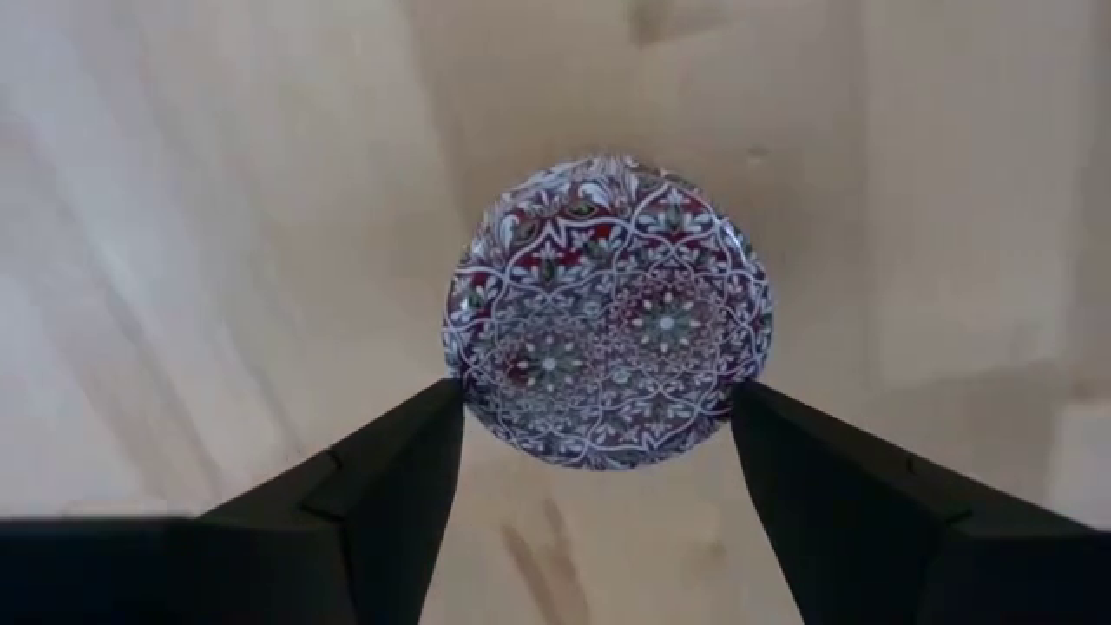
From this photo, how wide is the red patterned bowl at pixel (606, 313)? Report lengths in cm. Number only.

5.5

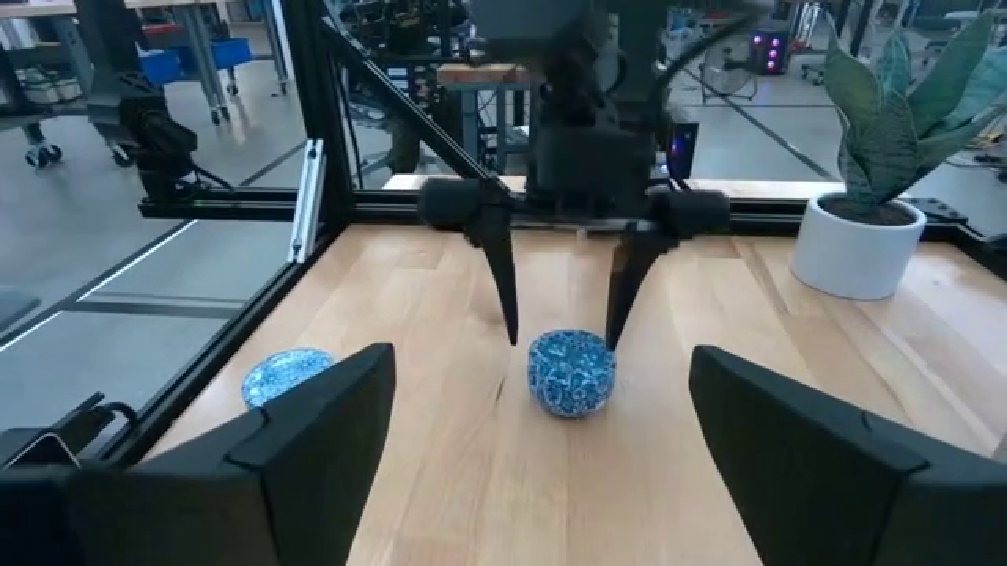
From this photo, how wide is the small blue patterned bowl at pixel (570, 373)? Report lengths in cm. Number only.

5.9

